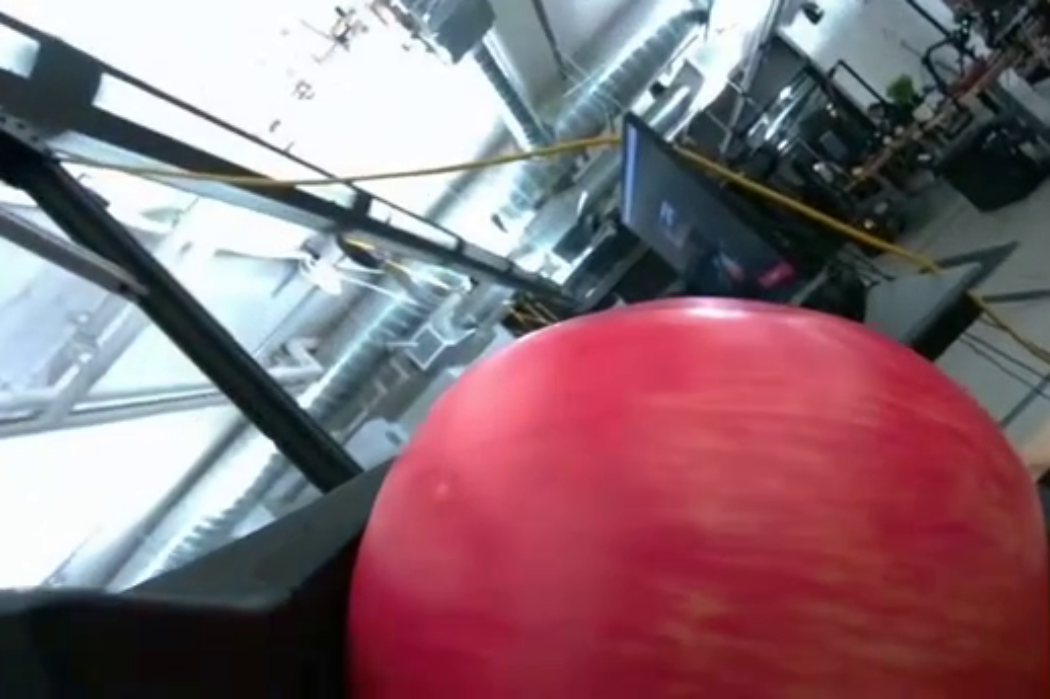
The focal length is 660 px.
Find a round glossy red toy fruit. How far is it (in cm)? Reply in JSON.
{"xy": [706, 509], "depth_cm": 5.6}
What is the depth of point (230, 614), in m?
0.05
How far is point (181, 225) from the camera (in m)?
2.78
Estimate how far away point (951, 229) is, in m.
5.56
